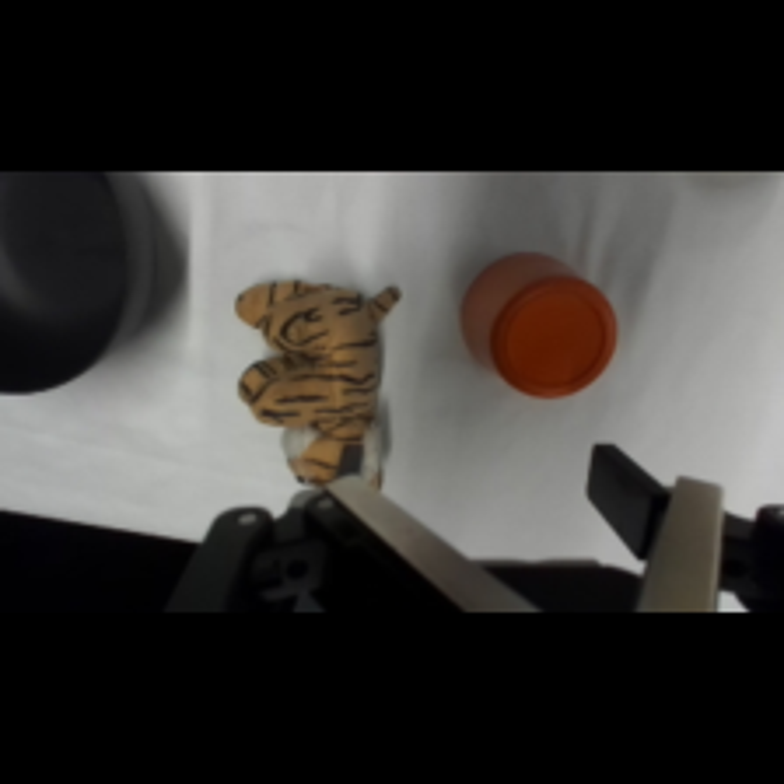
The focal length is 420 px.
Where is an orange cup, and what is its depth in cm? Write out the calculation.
Location: (530, 320)
Endpoints: (501, 374), (576, 277)
Apparent span = sqrt((576 - 501)**2 + (374 - 277)**2) = 123 px
Real span ~ 5.3 cm
Depth = focal length * real span / apparent span = 420 * 5.3 / 123 = 18.1 cm
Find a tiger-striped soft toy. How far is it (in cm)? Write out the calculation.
Location: (323, 386)
Endpoints: (244, 378), (377, 388)
Apparent span = sqrt((377 - 244)**2 + (388 - 378)**2) = 133 px
Real span ~ 8.0 cm
Depth = focal length * real span / apparent span = 420 * 8.0 / 133 = 25.3 cm
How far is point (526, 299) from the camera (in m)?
0.190
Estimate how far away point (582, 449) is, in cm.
29.4
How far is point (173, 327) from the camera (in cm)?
29.6
